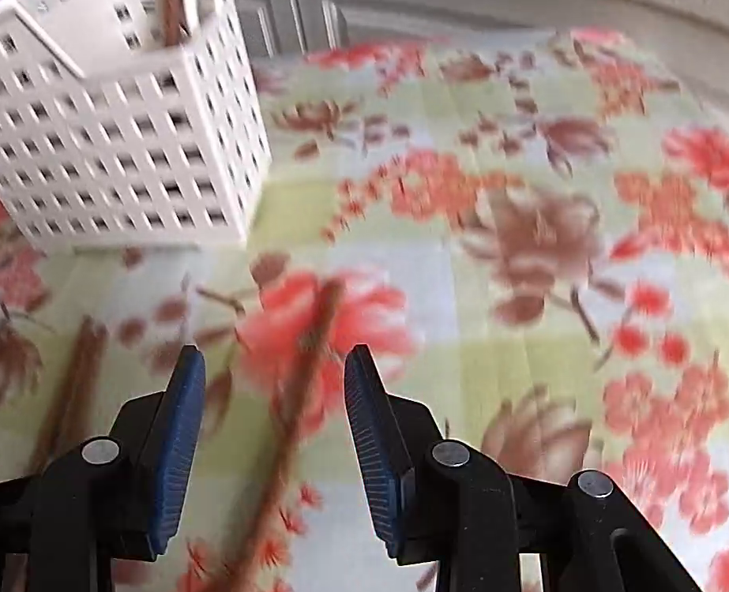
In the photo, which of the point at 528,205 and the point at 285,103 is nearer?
the point at 528,205

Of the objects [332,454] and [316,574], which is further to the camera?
[332,454]

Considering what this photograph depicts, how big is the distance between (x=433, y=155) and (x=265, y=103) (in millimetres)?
147

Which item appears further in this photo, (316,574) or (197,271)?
(197,271)

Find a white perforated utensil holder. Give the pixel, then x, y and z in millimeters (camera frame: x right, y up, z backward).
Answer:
[111, 133], at (-109, 71, -183)

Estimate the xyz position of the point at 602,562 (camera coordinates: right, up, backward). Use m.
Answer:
(0.037, -0.040, -0.059)

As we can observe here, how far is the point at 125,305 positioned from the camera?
0.22 meters

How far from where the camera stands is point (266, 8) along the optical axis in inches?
27.04

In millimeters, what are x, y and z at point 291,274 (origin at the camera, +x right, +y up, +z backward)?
(-34, 10, -227)

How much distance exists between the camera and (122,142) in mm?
186

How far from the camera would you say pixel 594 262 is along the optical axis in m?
0.21

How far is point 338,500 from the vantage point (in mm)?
157

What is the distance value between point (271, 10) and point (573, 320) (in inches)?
28.25

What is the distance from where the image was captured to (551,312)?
0.20 m

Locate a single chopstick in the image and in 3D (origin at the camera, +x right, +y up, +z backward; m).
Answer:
[301, 393], at (-0.023, -0.038, -0.185)

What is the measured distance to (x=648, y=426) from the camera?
0.16m

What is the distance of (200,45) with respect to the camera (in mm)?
168

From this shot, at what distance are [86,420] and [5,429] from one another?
47mm

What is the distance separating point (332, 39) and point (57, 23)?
0.56 meters
